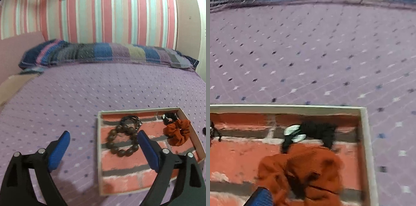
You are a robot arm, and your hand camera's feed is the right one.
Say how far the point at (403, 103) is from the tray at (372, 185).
17.5 centimetres

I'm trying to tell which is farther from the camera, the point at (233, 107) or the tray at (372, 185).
the point at (233, 107)

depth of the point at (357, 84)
36.6 centimetres

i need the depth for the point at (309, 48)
48.3 centimetres

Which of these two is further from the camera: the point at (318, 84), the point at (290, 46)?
the point at (290, 46)

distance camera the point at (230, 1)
85.9 centimetres

